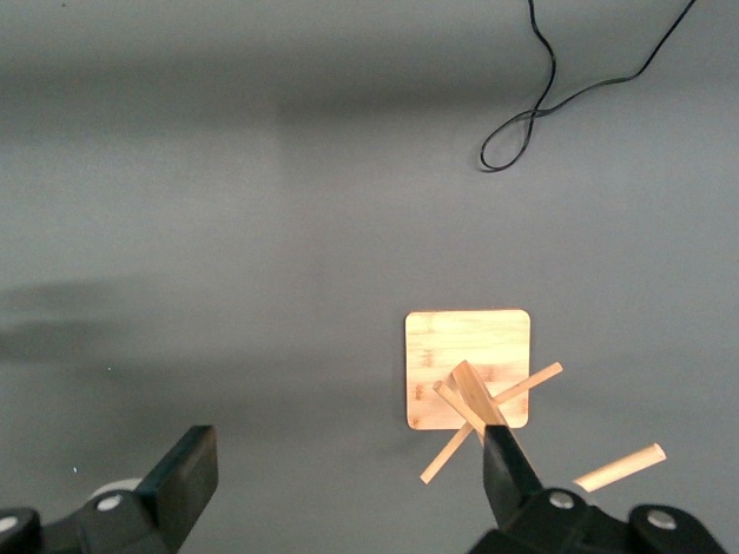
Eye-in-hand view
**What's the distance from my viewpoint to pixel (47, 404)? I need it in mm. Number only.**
632

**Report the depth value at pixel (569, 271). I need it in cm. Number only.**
58.1

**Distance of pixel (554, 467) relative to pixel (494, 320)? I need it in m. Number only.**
0.228

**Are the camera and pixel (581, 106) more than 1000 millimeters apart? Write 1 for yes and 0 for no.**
0

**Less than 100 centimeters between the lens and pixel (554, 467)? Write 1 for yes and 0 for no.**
1

